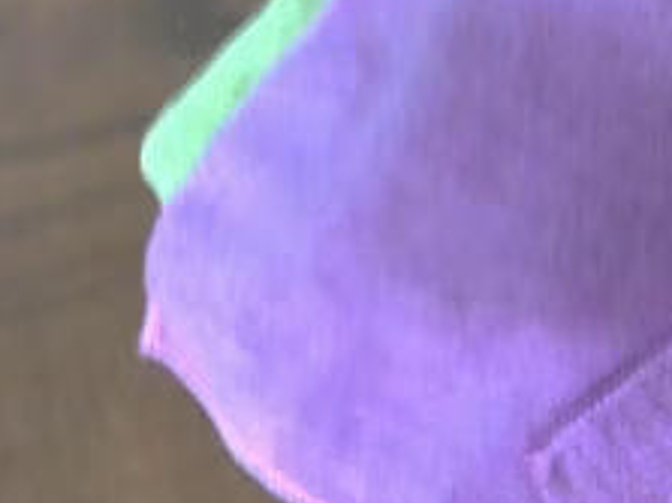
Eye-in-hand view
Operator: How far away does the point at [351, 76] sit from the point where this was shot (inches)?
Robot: 9.9
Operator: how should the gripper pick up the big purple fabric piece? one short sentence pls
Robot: Pinch a free edge gently and lift slowly so it doesn't snag or bunch up.
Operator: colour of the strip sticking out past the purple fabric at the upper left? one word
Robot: Green
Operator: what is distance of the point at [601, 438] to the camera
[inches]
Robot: 8.8
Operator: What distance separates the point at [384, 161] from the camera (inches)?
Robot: 9.7
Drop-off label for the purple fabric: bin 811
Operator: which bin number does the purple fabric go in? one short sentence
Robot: The purple fabric goes in bin 811.
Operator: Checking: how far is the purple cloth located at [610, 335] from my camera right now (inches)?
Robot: 9.2
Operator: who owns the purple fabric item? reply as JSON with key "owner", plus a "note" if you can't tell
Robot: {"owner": null, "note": "can't tell who owns it from the photo"}
